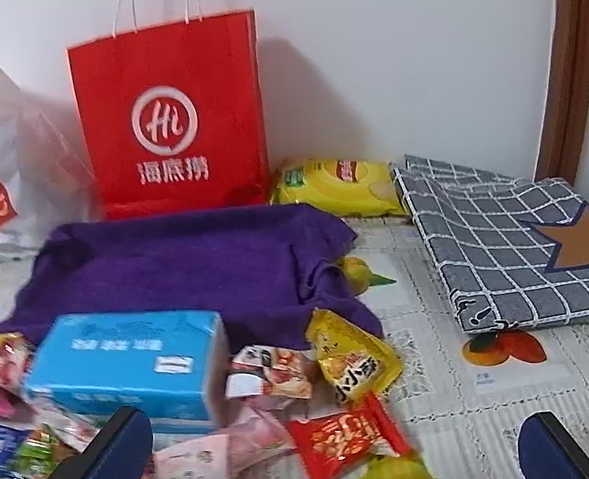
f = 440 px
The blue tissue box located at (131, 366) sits 29.0 cm from the camera.
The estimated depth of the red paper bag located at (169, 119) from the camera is 49.6 cm.
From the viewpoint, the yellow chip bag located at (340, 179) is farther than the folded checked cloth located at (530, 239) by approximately 10.4 cm.
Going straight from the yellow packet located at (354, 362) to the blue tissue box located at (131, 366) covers 16.6 cm.
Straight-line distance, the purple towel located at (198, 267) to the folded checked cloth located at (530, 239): 39.7 cm.
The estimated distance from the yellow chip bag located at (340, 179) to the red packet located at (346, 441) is 38.0 cm.
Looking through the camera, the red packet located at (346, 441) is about 26.5 cm away.
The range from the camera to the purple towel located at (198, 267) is 49.3 cm.
